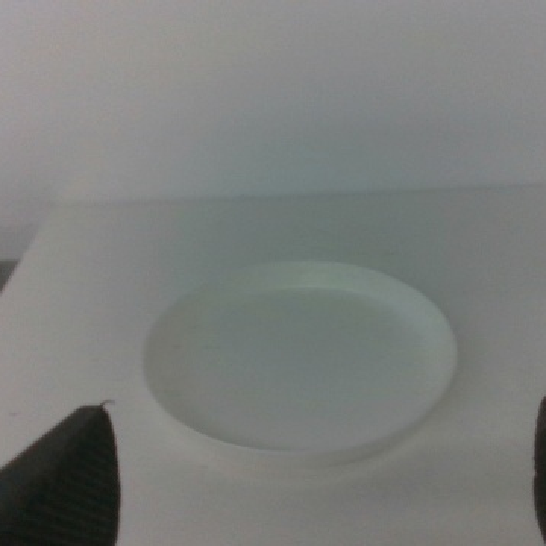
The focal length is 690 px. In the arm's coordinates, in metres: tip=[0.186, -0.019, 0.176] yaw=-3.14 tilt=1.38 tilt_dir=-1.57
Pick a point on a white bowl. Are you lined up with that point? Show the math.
White bowl: pixel (302, 360)
Where the gripper would land if lowered straight down: below the picture
Offset right in the picture ≈ -0.004 m
Offset up in the picture ≈ 0.251 m
Picture right, in the arm's axes = (cos(yaw), sin(yaw)) = (cos(-3.14), sin(-3.14)) = (-1.000, -0.002)
Picture up, in the arm's axes = (-sin(yaw), cos(yaw)) = (0.002, -1.000)
Move = offset right · picture right + offset up · picture up = -0.004 · (-1.000, -0.002) + 0.251 · (0.002, -1.000) = (0.005, -0.251) m
Target = tip + move = (0.186, -0.019) + (0.005, -0.251) = (0.191, -0.270) m
Distance to move = √(0.005² + (-0.251)²) = 0.251 m
Lined up (within 0.02 m)? 0.251 ≥ 0.02, so no
